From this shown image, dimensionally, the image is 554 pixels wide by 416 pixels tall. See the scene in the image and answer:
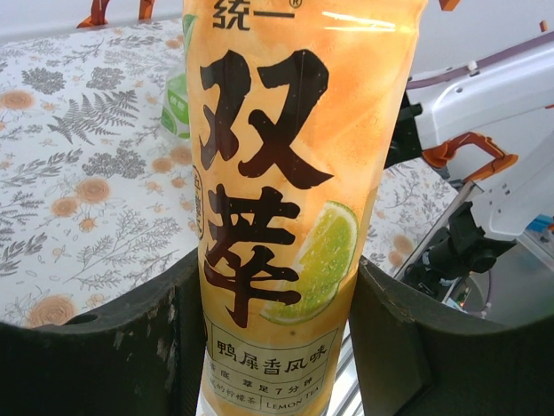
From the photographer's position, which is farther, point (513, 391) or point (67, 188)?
point (67, 188)

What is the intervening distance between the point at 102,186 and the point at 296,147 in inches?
18.64

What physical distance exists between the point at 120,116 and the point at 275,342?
0.56m

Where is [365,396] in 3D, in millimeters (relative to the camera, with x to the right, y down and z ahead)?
(27, 58, 107)

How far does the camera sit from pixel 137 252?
1.463ft

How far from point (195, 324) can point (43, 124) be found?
20.60 inches

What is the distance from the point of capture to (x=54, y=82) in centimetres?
55.2

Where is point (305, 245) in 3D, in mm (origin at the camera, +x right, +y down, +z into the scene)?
(7, 10, 89)

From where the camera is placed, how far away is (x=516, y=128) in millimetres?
708

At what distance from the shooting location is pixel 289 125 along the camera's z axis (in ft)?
0.25

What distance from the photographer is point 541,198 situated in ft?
1.37

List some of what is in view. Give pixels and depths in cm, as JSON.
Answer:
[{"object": "short green bottle", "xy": [176, 107], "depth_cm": 50.6}]

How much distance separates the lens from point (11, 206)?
0.42m

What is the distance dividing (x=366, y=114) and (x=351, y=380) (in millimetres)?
455

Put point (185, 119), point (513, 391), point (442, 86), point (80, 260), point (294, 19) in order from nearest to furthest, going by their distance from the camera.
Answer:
point (513, 391)
point (294, 19)
point (442, 86)
point (80, 260)
point (185, 119)

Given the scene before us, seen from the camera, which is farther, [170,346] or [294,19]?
[170,346]

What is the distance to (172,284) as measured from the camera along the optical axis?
0.10 meters

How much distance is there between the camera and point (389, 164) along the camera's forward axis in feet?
1.12
